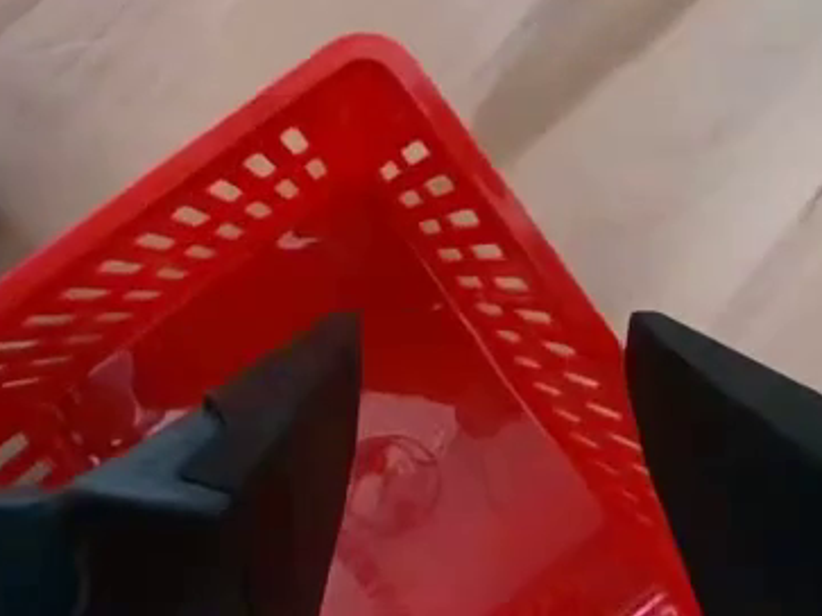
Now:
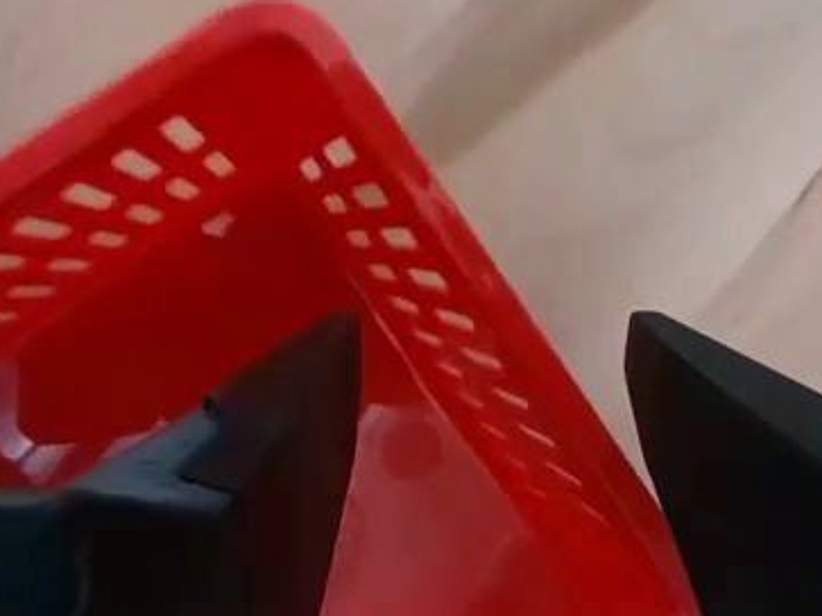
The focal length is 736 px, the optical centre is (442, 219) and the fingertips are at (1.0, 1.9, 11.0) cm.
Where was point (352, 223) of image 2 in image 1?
[427, 222]
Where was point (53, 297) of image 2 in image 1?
[164, 296]
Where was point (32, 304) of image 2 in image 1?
[146, 304]
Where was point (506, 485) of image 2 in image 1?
[578, 466]
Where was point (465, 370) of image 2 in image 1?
[535, 349]
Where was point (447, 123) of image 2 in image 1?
[507, 127]
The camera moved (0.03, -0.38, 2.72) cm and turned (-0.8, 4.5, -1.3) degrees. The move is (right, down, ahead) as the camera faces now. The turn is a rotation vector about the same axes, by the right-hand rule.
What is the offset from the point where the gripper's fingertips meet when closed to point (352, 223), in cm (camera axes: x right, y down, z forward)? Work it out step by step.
In image 1: (427, 222)
Lens distortion: small
With the camera's turn undone = (427, 222) rotated by (0.8, -4.5, 1.3) degrees = (369, 211)
Disparity in x = 369 - 352 = 17 px
Pixels from centre = 369 - 442 = -73 px
Depth = (focal length * move right - pixels from centre * move ahead) / disparity = (736 * 0.03 - (-73) * 2.72) / 17 = (22.08 - (-198.56)) / 17 = 220.64 / 17 = 13.0 cm
Right of the camera = (x - centre x) * depth / focal length = (352 - 442) * 13.0 / 736 = -1.6 cm
Down from the camera = (y - centre y) * depth / focal length = (223 - 219) * 13.0 / 736 = 0.1 cm
From the fingertips = (right, down, depth) - fingertips = (-1.6, 0.1, 13.0) - (1.0, 1.9, 11.0) = (-2.6, -1.8, 2.0) cm
Between the fingers? no
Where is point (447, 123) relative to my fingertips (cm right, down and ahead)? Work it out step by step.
In image 1: (507, 127)
Lens distortion: small
With the camera's turn undone = (507, 127) rotated by (0.8, -4.5, 1.3) degrees = (451, 118)
Disparity in y = 118 - 123 = -5 px, too small to triangulate
Depth ~ 15.5 cm
Right of the camera = (x - centre x) * depth / focal length = (447 - 442) * 15.5 / 736 = 0.1 cm
Down from the camera = (y - centre y) * depth / focal length = (123 - 219) * 15.5 / 736 = -2.0 cm
From the fingertips = (right, down, depth) - fingertips = (0.1, -2.0, 15.5) - (1.0, 1.9, 11.0) = (-0.9, -3.9, 4.5) cm
Between the fingers? no
